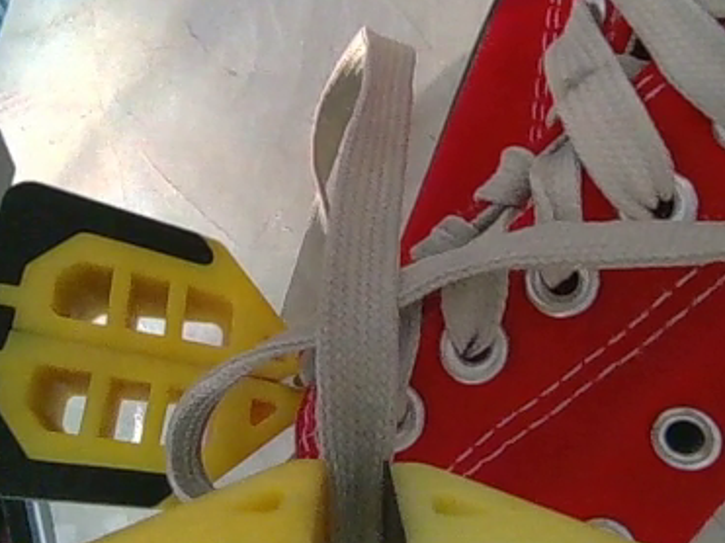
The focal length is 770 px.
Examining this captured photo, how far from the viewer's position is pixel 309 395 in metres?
0.153

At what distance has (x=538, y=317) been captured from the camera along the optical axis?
0.104 meters

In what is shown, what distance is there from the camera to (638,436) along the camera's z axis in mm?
103

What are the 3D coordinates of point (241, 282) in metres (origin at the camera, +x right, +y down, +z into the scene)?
(-0.024, 0.002, 0.151)

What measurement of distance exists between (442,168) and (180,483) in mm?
72

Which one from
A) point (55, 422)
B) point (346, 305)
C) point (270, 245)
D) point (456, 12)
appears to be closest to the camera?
point (346, 305)

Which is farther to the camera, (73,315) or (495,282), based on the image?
(73,315)

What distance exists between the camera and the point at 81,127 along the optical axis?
0.360 m

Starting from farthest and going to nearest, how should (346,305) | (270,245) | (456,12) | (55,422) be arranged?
(270,245) → (456,12) → (55,422) → (346,305)

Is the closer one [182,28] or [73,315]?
[73,315]

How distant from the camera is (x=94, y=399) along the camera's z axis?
0.130 m

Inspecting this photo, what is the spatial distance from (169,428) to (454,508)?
0.052 m

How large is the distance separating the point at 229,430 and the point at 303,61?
128 mm

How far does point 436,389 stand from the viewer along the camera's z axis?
10.6cm

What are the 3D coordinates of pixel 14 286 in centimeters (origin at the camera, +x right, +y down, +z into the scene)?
(-5.8, 0.2, 12.6)

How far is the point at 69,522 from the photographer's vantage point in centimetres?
33.1

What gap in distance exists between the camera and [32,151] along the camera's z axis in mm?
411

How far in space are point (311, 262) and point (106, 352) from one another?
9.2 cm

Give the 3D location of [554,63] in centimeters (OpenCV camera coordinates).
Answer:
(2.8, -3.0, 10.9)

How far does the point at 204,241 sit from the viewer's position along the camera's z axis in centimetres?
14.8

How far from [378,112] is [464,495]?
5.2 centimetres

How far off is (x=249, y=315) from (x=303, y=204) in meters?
0.079

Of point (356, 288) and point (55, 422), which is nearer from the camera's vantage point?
point (356, 288)
